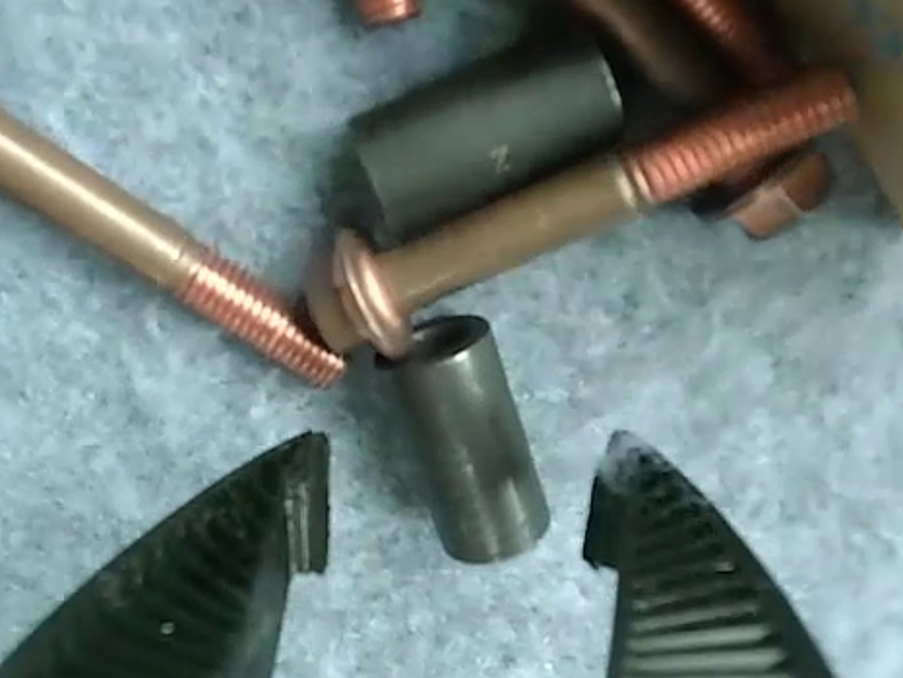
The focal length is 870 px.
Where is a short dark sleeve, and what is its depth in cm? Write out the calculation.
Pixel: (471, 436)
Endpoints: (424, 322), (511, 557)
Apparent size = sqrt((511 - 424)^2 + (557 - 322)^2) = 251 px
Physical size ≈ 3.6 cm
Depth = focal length * physical size / apparent size = 870 * 3.6 / 251 = 12.5 cm
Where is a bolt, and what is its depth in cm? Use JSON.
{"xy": [86, 192], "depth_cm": 12.0}
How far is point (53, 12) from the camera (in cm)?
12.1
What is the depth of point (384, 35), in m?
0.124
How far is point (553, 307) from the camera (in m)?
0.135
